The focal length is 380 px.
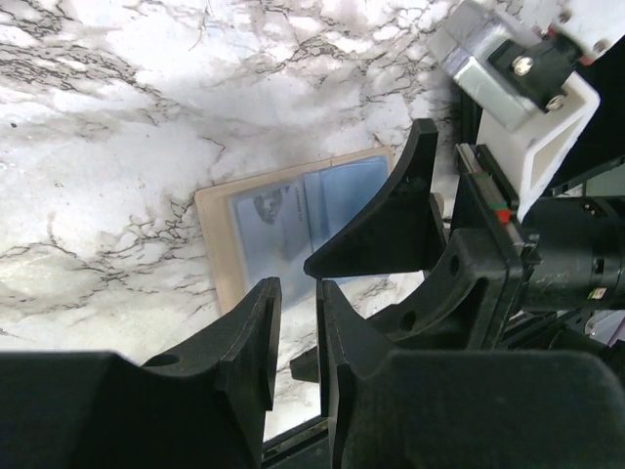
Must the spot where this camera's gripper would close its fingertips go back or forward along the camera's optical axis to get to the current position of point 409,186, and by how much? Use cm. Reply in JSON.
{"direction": "forward", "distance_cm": 6.8}

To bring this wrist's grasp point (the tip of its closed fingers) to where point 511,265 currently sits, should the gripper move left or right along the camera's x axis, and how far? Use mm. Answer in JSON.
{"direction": "right", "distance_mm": 68}

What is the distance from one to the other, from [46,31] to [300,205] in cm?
17.2

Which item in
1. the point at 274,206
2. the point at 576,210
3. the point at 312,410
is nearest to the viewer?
the point at 576,210

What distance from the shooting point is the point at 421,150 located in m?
0.204

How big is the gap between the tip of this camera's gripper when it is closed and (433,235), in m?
0.111

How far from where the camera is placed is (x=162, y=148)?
8.83 inches

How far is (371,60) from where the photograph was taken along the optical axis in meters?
0.277

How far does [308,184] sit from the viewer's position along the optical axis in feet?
0.913

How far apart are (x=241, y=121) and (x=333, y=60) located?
7.9cm

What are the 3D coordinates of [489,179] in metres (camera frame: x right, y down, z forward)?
(0.072, -0.025, 0.158)

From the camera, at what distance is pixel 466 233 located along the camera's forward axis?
0.435 feet

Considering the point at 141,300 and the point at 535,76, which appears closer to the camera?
the point at 535,76

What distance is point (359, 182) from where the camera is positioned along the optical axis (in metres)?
0.297

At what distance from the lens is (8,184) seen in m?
0.193

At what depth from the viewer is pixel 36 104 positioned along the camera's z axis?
0.190 metres

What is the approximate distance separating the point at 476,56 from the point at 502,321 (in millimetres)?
91

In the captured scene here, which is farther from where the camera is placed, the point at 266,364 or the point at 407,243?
the point at 407,243

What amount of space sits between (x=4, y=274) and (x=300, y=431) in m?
0.265

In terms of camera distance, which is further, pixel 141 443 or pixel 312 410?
pixel 312 410

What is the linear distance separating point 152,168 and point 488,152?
0.182m

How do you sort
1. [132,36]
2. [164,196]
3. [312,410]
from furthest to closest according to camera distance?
[312,410], [164,196], [132,36]

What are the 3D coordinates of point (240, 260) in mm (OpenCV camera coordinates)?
(-53, 15, 269)

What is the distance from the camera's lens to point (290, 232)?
11.15 inches

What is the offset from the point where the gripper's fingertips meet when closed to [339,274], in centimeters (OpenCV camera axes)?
(2.3, 0.5, 11.1)

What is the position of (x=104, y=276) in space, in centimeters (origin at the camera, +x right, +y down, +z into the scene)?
(-12.7, 2.2, 22.8)

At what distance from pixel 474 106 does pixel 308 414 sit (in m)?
0.299
